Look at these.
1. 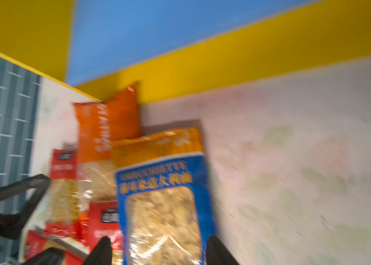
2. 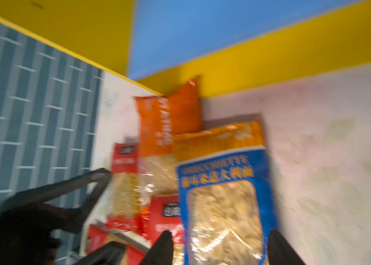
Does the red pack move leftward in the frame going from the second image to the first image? Yes.
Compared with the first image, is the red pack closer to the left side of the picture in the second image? No.
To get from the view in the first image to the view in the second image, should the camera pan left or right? Left.
